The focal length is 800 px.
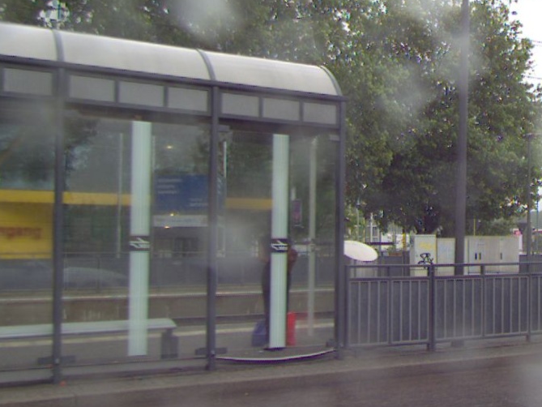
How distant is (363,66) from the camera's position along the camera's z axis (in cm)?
3833

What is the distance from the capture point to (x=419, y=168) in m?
44.6

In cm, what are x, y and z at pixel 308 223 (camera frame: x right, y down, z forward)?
(44, 22, 916)

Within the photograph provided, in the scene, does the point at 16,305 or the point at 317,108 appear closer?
the point at 317,108

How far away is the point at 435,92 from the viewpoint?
43.9 m

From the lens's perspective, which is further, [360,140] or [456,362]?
[360,140]

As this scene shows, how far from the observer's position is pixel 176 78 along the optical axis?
788 cm

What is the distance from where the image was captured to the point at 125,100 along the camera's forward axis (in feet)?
25.2

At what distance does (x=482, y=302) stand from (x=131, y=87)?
4442mm

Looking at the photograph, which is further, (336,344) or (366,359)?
(336,344)

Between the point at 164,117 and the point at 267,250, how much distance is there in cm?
212

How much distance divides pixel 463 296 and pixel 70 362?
14.0 feet

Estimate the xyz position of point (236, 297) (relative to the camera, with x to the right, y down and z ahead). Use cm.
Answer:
(-71, 200, 1802)

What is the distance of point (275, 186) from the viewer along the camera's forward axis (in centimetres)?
827

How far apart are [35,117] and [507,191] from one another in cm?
3886

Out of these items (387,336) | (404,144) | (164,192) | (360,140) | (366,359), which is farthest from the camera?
(404,144)

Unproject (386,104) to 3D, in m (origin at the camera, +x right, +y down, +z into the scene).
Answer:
(5.46, -4.43, 37.22)

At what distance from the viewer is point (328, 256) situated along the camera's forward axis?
27.8ft

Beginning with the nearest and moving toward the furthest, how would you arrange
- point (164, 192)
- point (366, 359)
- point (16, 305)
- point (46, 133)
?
point (46, 133)
point (366, 359)
point (16, 305)
point (164, 192)

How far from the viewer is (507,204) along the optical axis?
43.7 m

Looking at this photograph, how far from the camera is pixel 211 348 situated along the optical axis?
316 inches

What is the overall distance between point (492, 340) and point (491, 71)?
121 ft

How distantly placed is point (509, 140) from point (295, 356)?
121 feet
